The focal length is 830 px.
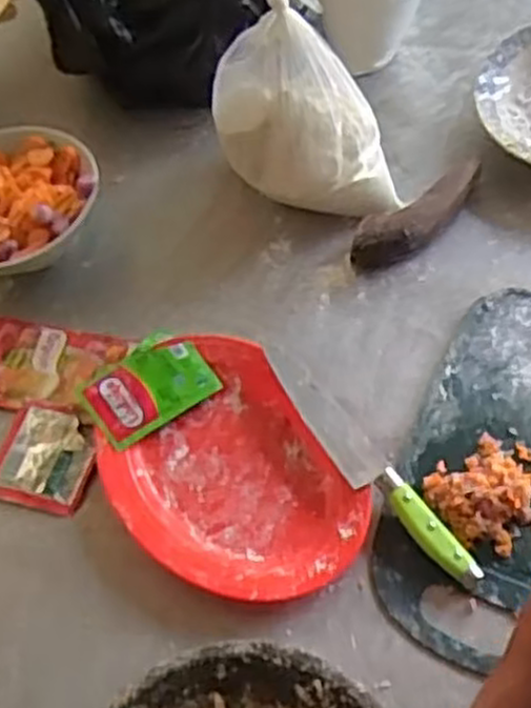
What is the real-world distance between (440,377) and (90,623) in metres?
0.308

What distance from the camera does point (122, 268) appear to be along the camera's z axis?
2.438ft

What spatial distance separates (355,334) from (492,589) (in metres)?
0.236

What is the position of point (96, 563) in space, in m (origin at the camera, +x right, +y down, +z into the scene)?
(-0.117, 0.147, 0.601)

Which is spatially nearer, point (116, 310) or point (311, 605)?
point (311, 605)

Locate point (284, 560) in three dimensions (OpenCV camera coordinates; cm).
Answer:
(1.4, 14.3, 57.7)

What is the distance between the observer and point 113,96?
0.820 meters

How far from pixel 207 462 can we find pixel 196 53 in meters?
0.408

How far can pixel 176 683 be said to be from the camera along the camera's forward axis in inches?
19.69

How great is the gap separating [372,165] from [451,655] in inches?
16.04

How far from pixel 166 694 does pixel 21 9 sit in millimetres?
729

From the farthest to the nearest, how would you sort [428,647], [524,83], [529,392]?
[524,83] → [529,392] → [428,647]

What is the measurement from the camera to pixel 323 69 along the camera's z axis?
2.155ft

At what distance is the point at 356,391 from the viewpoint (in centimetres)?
64.9

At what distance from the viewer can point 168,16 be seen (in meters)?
0.791

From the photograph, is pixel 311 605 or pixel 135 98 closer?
pixel 311 605

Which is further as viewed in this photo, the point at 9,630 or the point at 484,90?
the point at 484,90

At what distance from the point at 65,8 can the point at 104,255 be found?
0.223 metres

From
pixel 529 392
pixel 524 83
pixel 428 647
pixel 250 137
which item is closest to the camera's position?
pixel 428 647

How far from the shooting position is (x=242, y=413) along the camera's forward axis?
2.108ft

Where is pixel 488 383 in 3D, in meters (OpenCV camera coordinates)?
(0.174, 0.023, 0.634)

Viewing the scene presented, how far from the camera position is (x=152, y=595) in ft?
1.898

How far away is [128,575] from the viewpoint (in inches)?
23.26
